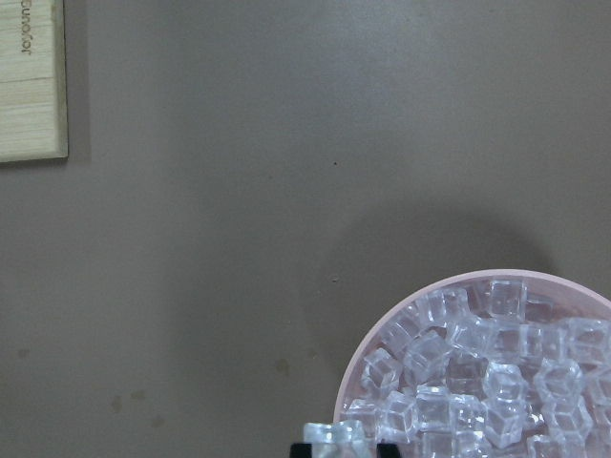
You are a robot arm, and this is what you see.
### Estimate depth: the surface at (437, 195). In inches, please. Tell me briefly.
Around 13.9 inches.

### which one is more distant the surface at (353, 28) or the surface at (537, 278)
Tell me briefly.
The surface at (353, 28) is further away.

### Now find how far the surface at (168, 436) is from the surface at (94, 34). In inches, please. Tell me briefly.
It comes to 13.8 inches.

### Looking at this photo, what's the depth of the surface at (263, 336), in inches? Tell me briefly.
About 14.3 inches from the camera.

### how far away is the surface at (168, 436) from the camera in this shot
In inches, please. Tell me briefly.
14.6 inches.

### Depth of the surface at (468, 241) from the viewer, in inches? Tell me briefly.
The depth is 13.8 inches.

